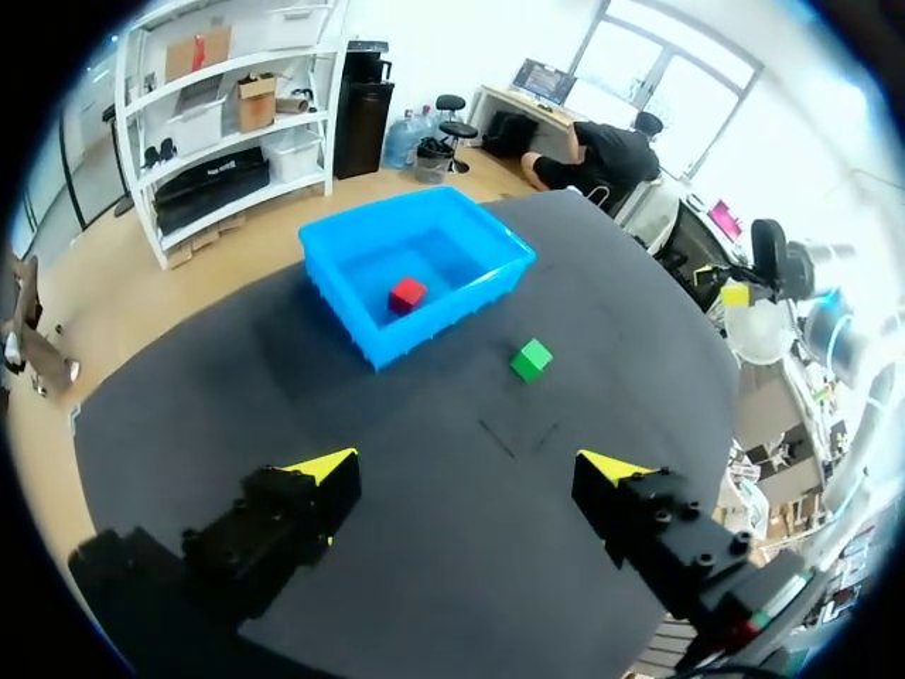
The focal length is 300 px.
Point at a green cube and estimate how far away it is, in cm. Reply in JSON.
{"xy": [530, 358], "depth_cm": 31.1}
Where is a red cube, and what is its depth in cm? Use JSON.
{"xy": [407, 296], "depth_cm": 30.5}
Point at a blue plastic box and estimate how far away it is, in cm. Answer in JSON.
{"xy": [371, 268], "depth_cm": 34.6}
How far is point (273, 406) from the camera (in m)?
0.23
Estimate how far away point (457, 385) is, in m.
0.30
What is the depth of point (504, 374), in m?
0.33
